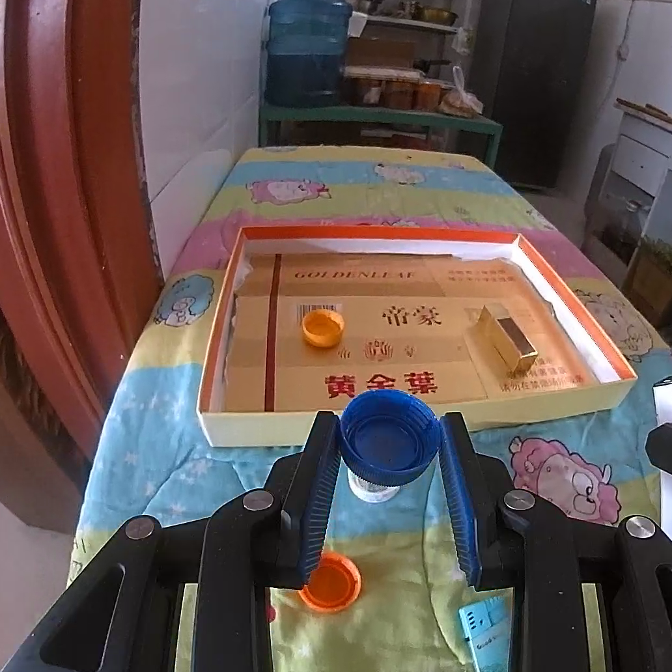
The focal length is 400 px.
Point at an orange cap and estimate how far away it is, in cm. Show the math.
Location: (322, 325)
Opposite edges: (300, 329), (344, 329)
Span in pixels = 344 - 300 = 44 px
True span ~ 3.3 cm
Depth = focal length * true span / span in pixels = 400 * 3.3 / 44 = 30.0 cm
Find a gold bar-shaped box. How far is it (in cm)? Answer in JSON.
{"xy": [508, 340], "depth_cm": 30.0}
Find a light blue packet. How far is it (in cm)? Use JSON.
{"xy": [488, 643], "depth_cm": 13.7}
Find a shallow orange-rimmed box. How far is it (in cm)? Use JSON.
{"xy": [400, 342], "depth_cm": 30.4}
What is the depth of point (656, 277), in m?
1.28
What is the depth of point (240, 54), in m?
0.65
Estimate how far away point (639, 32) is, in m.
1.55
